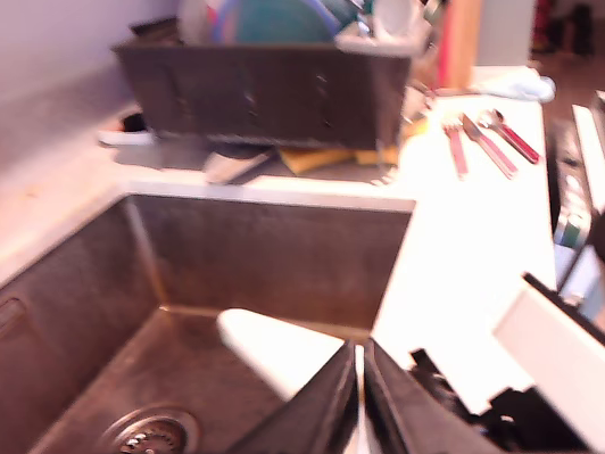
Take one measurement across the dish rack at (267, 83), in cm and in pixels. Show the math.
True span: about 32.1 cm
Edge pixels: (124, 71), (400, 114)
Apparent span = sqrt((400 - 124)^2 + (114 - 71)^2) = 279 px
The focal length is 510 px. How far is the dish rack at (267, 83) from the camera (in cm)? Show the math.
Distance from the camera = focal length * true span / apparent span = 510 * 32.1 / 279 = 58.7 cm
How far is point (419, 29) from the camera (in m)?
0.54
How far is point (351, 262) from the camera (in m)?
0.61
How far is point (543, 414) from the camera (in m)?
0.20
